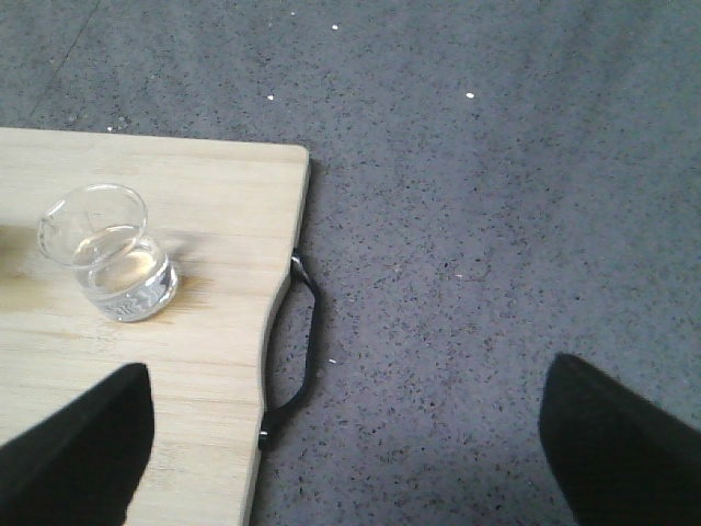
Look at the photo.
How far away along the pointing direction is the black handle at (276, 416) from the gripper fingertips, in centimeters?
Roughly 12.2 centimeters ahead of the tips.
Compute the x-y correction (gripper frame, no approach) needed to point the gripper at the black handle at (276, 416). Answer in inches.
Move 1.5 inches to the left and 3.9 inches down.
